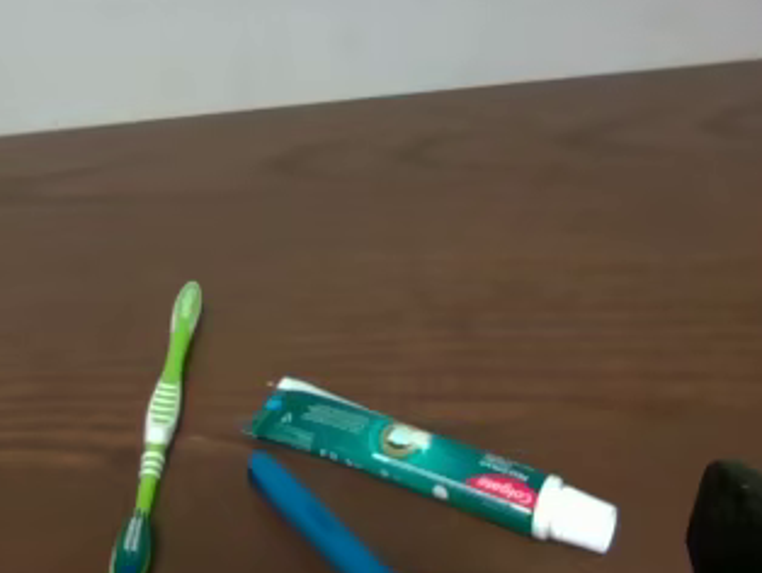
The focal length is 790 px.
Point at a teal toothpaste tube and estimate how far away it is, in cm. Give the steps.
Location: (309, 421)
Edge pixels: (265, 403), (612, 530)
Span in pixels = √((612 − 265)² + (530 − 403)²) = 370 px
Physical span ≈ 13.9 cm
Distance from the camera = focal length × physical span / span in pixels = 790 × 13.9 / 370 = 29.7 cm
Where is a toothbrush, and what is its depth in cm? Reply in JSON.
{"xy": [132, 549], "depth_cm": 27.5}
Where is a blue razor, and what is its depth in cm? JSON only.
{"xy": [299, 506], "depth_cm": 27.9}
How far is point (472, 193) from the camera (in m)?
0.475
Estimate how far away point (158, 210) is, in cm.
49.9
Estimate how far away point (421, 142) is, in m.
0.540
